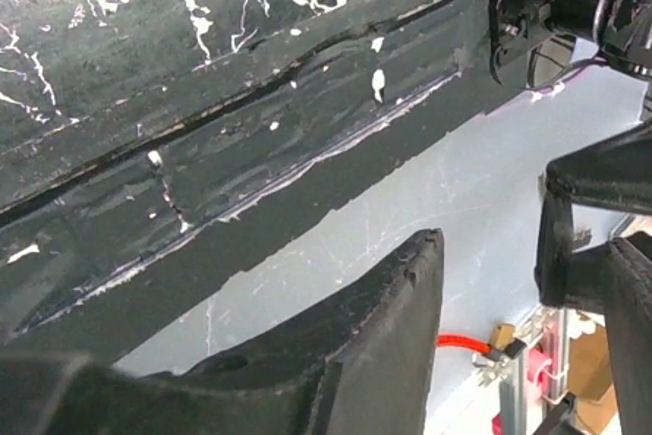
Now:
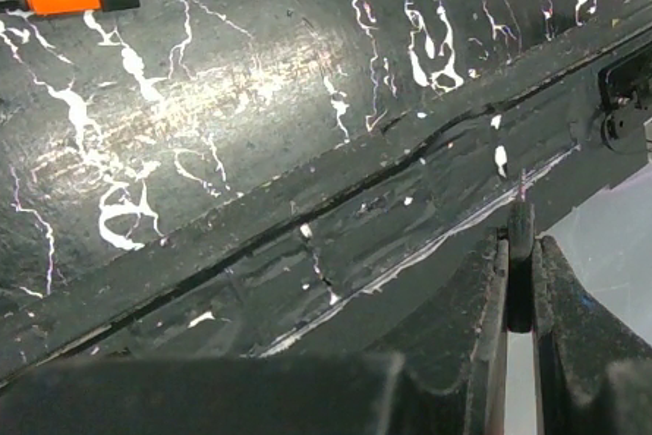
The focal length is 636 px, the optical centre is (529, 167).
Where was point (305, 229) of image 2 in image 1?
[154, 155]
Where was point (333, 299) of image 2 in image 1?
[184, 227]
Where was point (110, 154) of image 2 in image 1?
out of view
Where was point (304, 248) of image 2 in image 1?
[151, 175]
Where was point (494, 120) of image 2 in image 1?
[375, 43]
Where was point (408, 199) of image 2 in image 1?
[273, 124]
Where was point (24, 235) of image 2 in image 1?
out of view
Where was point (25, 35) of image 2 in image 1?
out of view
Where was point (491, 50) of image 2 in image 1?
out of view
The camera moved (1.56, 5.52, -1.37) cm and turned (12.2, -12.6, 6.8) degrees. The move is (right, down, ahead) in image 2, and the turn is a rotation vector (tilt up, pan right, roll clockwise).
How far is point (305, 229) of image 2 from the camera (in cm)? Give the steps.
Match in image 1: (154, 155)
Lens distortion: small
Without the rotation = (154, 155) rotated by (-12.2, 12.6, -6.8) degrees = (326, 321)
Parallax in y = 321 - 229 = 92 px
Pixels from centre = 321 - 167 = 154 px
Depth = (focal length × move down - pixels from centre × move ahead) / parallax = (636 × 5.52 - 154 × (-1.37)) / 92 = (3510.72 - (-210.98)) / 92 = 3721.7 / 92 = 40.5 cm
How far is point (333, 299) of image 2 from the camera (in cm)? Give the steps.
Match in image 1: (184, 227)
Lens distortion: small
Without the rotation = (184, 227) rotated by (-12.2, 12.6, -6.8) degrees = (353, 389)
Parallax in y = 389 - 299 = 90 px
Pixels from centre = 389 - 167 = 222 px
Depth = (focal length × move down - pixels from centre × move ahead) / parallax = (636 × 5.52 - 222 × (-1.37)) / 90 = (3510.72 - (-304.14)) / 90 = 3814.86 / 90 = 42.4 cm
